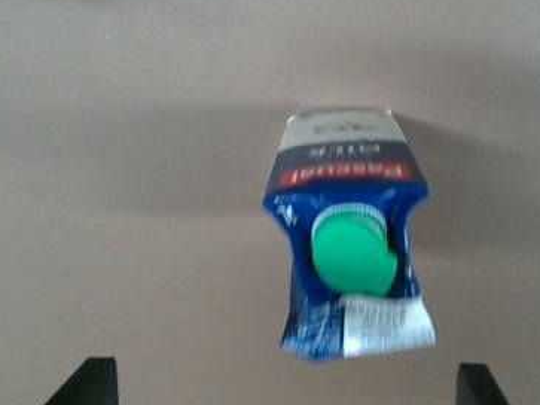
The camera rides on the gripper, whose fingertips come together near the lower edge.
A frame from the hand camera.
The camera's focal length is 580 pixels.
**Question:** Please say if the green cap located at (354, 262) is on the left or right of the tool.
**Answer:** Right.

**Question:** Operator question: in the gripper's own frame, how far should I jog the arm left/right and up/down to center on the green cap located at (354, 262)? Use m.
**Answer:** Right by 0.022 metres, up by 0.024 metres.

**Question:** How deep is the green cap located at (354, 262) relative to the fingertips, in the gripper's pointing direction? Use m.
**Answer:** 0.061 metres.

